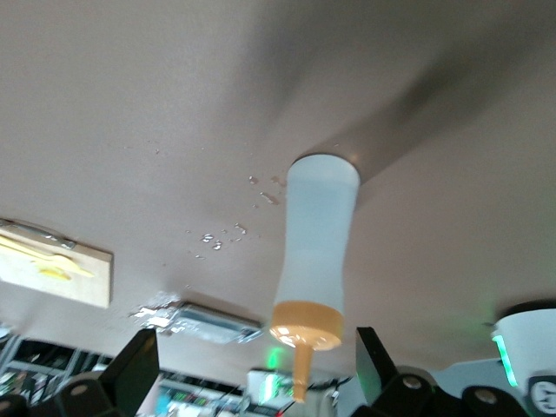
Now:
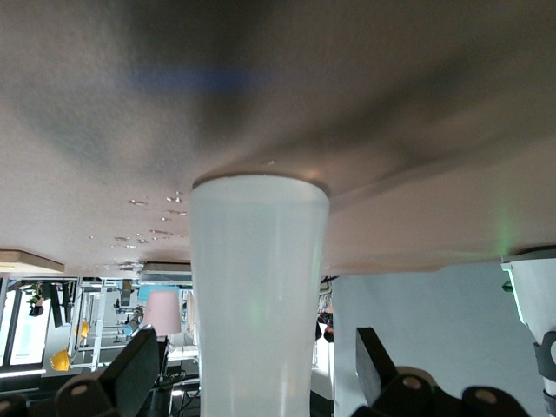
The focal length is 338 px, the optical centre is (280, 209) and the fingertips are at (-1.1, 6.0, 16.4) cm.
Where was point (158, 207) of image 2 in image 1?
[260, 188]
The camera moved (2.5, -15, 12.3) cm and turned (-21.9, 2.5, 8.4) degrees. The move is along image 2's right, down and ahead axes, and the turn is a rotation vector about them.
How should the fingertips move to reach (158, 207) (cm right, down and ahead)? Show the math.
Match in image 1: (260, 188)
Lens distortion: small
Without the rotation = (260, 188) rotated by (21.9, -2.5, -8.4) degrees = (229, 53)
Parallax in y = 53 − 207 = -154 px
Pixels from centre = 53 − 209 = -156 px
Depth = (focal length × move down − pixels from centre × move ahead) ÷ parallax = (338 × (-15) − (-156) × 12.3) ÷ (-154) = (-5070 − (-1918.8)) ÷ (-154) = -3151.2 ÷ (-154) = 20.5 cm
Right of the camera = (x − centre x) × depth ÷ focal length = (158 − 280) × 20.5 ÷ 338 = -7.4 cm
Down from the camera = (y − centre y) × depth ÷ focal length = (207 − 209) × 20.5 ÷ 338 = -0.1 cm
From the fingertips = (right, down, depth) − fingertips = (-7.4, -0.1, 20.5) − (-1.1, 6.0, 16.4) = (-6.3, -6.1, 4.1) cm
Would the fingertips close on that exact spot? no
